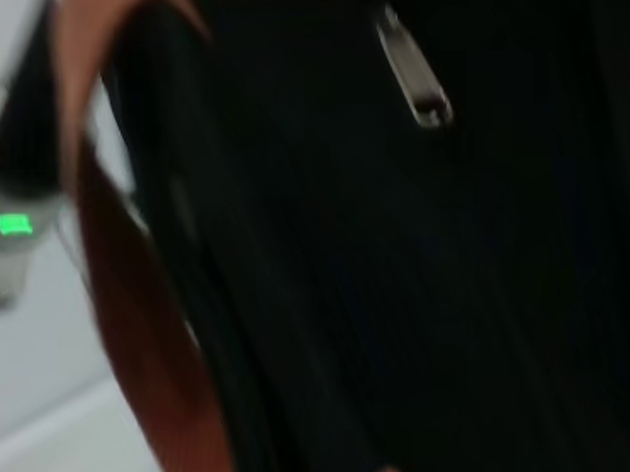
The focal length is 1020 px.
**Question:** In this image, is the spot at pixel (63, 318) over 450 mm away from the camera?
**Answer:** yes

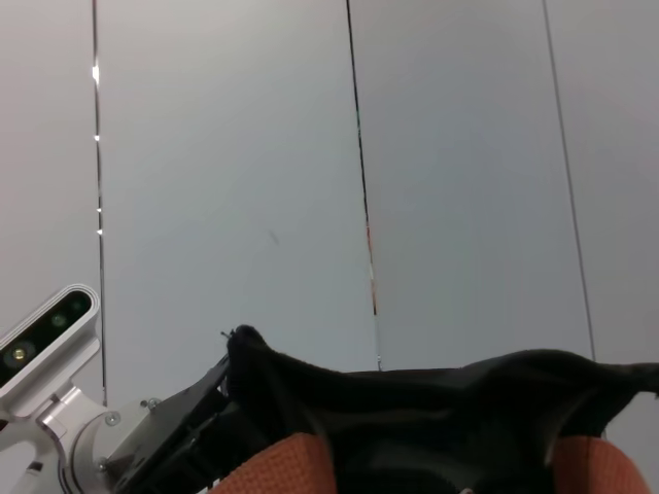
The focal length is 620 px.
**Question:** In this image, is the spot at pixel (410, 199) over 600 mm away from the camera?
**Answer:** yes

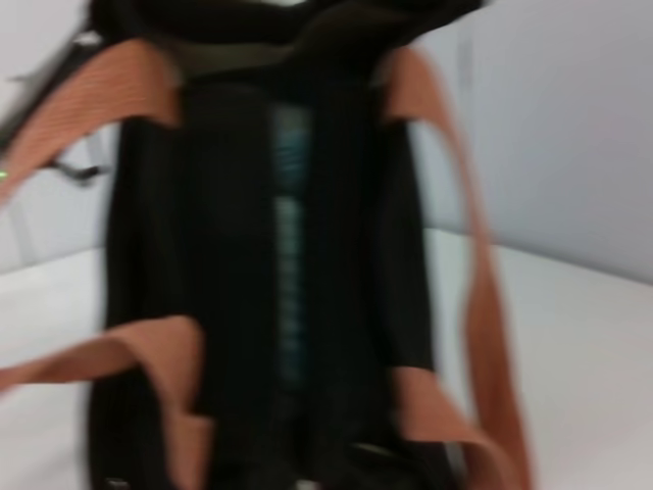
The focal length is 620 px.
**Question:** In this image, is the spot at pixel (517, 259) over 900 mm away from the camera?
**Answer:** no

